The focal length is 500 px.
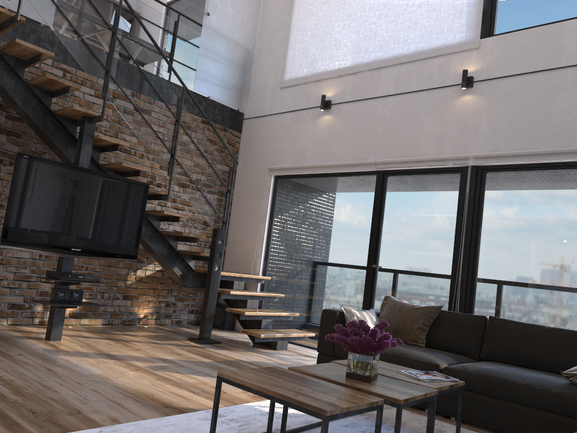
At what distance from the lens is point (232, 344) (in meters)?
5.31

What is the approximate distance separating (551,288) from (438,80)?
2298mm

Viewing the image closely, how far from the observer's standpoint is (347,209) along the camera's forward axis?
18.6 ft

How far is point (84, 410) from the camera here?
8.60ft

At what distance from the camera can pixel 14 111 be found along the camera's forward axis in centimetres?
479

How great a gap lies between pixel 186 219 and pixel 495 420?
14.2 feet

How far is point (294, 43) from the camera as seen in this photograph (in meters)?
6.54

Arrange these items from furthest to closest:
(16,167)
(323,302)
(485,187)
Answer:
(323,302) > (485,187) > (16,167)

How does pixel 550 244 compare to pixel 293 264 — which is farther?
pixel 293 264

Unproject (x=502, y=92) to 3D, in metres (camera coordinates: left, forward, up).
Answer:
(-1.98, 4.64, 1.22)

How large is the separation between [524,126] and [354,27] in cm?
243

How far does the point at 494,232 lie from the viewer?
458 centimetres

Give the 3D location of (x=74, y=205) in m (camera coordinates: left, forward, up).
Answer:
(1.83, 4.29, 0.16)

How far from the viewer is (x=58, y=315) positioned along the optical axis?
4.36 metres

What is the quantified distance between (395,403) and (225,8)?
5.86 metres

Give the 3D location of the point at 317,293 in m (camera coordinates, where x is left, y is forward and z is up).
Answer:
(-0.34, 5.78, -0.80)

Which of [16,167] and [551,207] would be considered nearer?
[16,167]

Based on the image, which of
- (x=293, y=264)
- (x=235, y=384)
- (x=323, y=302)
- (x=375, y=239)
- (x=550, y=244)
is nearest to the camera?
(x=235, y=384)

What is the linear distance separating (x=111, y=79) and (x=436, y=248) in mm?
3440

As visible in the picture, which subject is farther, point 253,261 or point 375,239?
point 253,261

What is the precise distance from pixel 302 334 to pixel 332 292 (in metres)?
0.59

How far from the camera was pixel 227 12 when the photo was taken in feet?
21.8

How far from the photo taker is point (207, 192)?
5333mm
